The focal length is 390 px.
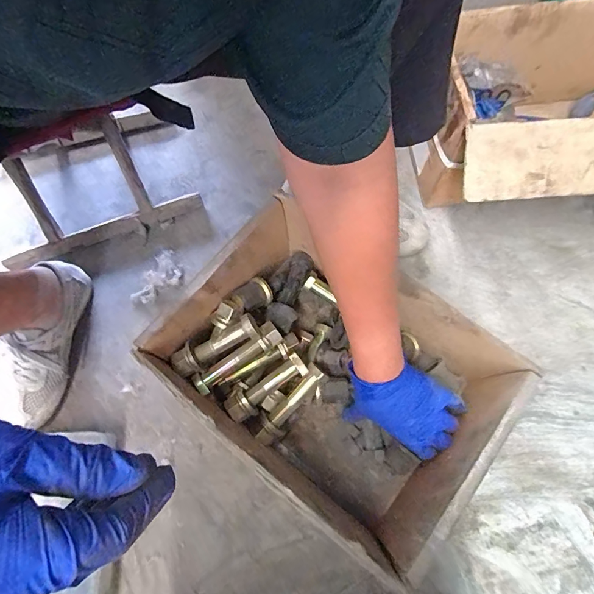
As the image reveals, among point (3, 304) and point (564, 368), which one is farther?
point (564, 368)

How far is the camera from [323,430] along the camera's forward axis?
565mm

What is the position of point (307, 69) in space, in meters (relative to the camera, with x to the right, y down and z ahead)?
(0.006, -0.132, 0.228)

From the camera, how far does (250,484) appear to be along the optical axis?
55.1 centimetres

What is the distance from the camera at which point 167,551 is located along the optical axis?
532 mm

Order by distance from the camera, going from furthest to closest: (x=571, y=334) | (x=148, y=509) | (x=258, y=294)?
(x=571, y=334) > (x=258, y=294) > (x=148, y=509)

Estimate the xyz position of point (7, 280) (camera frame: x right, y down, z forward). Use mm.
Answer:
(-377, -21, 504)

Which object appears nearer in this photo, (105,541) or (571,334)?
(105,541)

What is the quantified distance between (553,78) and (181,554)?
963 millimetres

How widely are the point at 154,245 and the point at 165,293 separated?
9.5cm

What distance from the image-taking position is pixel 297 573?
525mm

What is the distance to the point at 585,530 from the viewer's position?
20.83 inches

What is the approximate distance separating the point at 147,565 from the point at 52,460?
471 millimetres

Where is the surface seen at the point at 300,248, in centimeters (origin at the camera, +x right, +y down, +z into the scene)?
(0.4, -7.4, 60.0)

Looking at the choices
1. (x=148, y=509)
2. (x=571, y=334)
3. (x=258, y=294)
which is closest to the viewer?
(x=148, y=509)

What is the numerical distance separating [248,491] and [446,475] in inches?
10.71

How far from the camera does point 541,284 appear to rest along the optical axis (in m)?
0.640

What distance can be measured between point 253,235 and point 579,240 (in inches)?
22.17

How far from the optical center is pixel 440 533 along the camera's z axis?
0.379 meters

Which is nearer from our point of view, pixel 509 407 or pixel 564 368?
pixel 509 407

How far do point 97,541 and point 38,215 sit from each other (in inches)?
24.13

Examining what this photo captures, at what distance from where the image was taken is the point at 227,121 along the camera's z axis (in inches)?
29.42

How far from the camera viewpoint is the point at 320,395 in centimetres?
54.2
